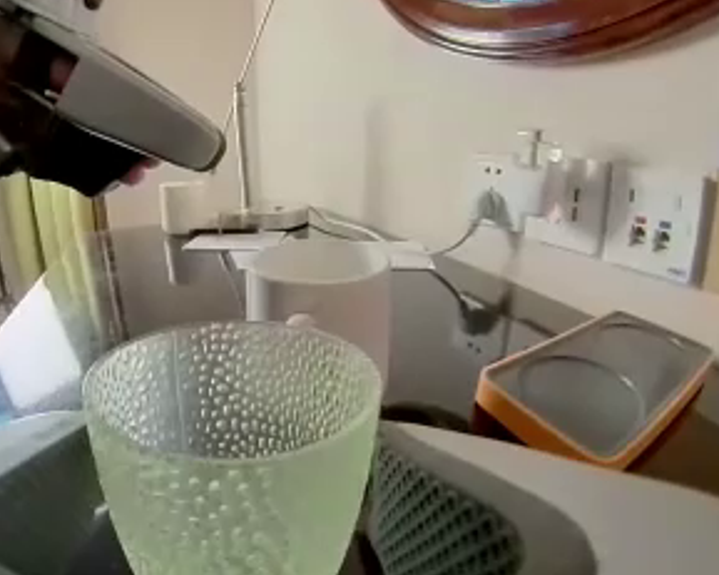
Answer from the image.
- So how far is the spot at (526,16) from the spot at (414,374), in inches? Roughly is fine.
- 15 in
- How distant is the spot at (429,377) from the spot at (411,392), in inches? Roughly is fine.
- 1 in
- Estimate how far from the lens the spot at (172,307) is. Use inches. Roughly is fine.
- 14 in
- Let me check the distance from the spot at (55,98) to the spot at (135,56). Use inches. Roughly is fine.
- 50 in
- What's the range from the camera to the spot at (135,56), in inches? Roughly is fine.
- 38 in
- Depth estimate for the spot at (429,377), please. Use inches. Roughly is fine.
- 11 in
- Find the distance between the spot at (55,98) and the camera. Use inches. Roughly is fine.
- 4 in
